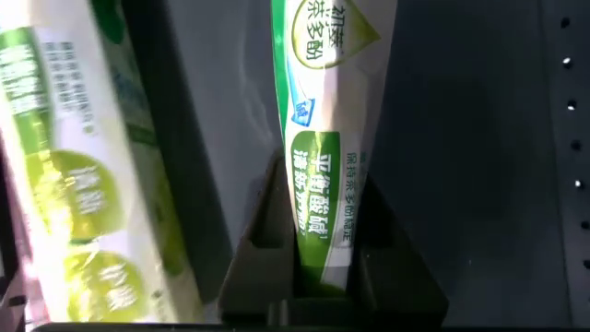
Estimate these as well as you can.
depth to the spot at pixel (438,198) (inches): 7.1
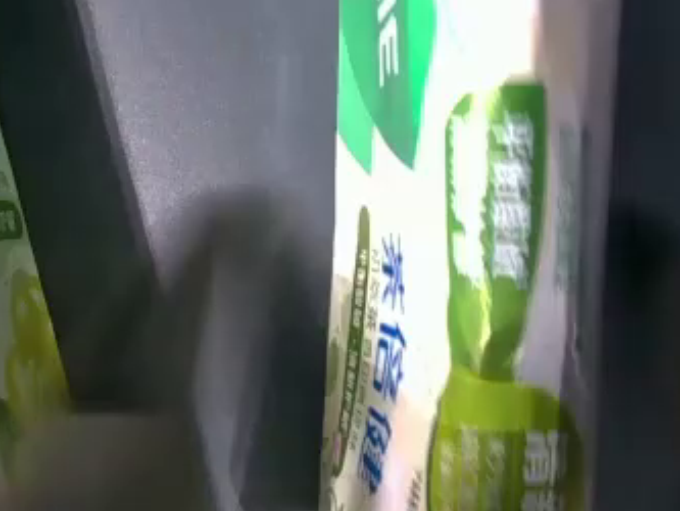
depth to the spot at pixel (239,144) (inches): 5.8
